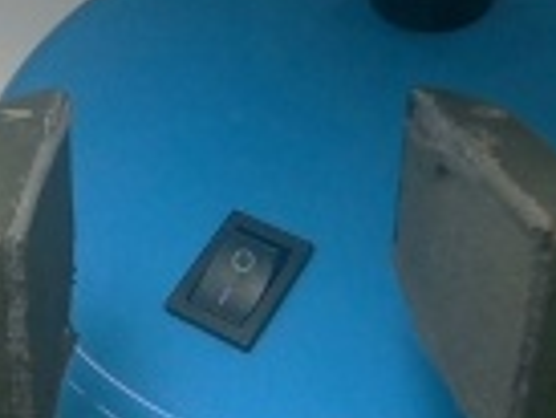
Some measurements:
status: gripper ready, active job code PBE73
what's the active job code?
PBE73
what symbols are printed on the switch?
a circle and a short line
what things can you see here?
a black rocker switch, a blue surface, two grey gripper fingers and part of a dark round object at the top.
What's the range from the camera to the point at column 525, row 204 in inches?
3.2 inches.
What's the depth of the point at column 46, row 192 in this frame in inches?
3.5 inches.
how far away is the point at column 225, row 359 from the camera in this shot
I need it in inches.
5.2 inches.
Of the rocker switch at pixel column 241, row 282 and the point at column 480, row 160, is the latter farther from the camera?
No.
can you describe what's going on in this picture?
a gripper's two worn grey fingers are open on either side of a black rocker switch set in a blue surface. part of a dark round object shows at the top edge, and a few thin pale lines curve across the blue near the bottom left.
